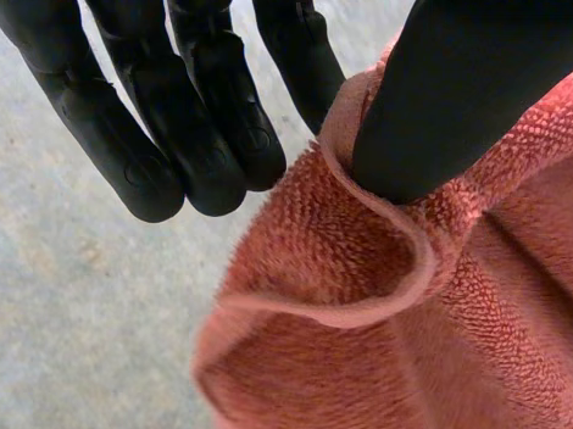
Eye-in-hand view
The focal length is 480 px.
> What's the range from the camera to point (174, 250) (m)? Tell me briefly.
Depth: 0.636 m.
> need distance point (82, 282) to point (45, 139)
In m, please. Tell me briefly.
Straight line: 0.188 m.
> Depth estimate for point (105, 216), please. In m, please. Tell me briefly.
Roughly 0.613 m from the viewpoint.
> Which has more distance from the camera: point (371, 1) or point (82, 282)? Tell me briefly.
Farther: point (371, 1)
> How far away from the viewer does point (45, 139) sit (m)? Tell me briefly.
Close to 0.597 m.
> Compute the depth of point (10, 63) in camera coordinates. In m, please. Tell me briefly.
It's roughly 0.590 m from the lens.
